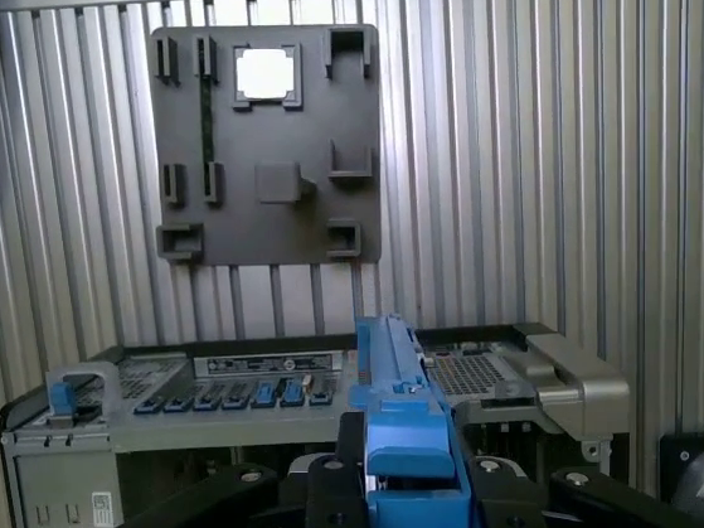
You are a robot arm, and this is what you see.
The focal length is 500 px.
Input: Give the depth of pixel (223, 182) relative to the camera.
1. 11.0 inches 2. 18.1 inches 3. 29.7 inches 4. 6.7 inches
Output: 2
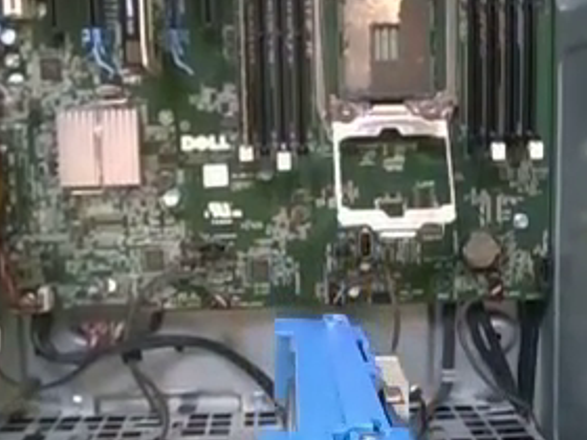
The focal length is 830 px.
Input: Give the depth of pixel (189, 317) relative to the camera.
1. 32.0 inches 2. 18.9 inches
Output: 2
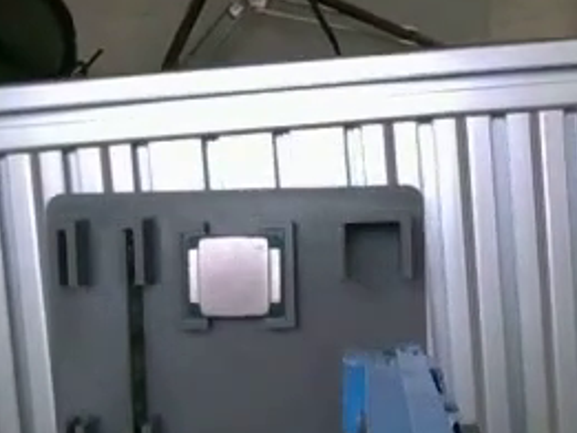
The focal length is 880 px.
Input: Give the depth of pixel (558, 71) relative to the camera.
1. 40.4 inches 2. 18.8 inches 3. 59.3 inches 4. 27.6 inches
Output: 2
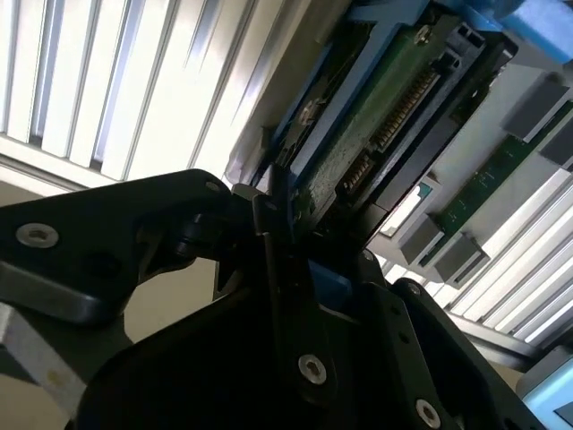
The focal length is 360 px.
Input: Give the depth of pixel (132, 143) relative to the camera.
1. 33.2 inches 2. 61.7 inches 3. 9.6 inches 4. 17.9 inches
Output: 3
